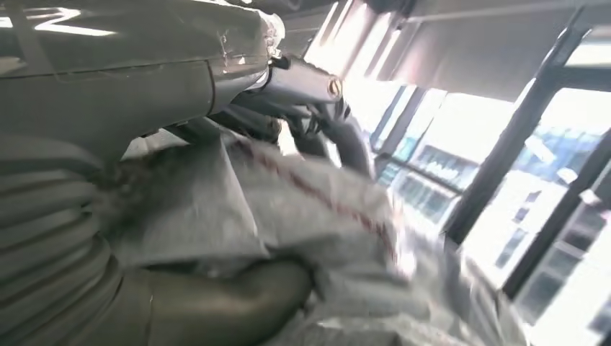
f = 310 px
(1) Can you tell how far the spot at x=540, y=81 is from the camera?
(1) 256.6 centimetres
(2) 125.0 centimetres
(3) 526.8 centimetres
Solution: (1) 256.6 centimetres
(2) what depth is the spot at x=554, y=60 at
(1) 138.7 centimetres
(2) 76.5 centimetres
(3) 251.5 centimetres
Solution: (3) 251.5 centimetres
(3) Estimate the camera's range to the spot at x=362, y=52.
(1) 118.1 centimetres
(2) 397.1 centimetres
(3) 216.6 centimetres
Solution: (2) 397.1 centimetres
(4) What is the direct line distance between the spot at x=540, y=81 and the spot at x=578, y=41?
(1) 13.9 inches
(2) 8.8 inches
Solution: (1) 13.9 inches
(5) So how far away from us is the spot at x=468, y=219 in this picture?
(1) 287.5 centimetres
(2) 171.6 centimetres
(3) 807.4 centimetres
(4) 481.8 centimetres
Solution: (1) 287.5 centimetres
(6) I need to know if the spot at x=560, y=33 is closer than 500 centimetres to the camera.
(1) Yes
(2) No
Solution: (1) Yes
